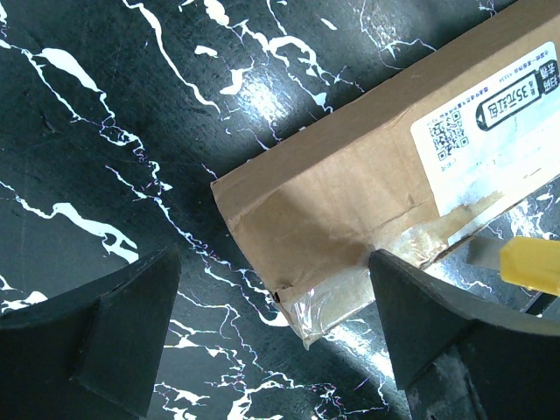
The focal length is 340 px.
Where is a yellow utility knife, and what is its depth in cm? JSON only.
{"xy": [529, 262], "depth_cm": 13.0}
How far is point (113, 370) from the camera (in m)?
0.09
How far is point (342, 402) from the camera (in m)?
0.27
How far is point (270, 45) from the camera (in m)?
0.18
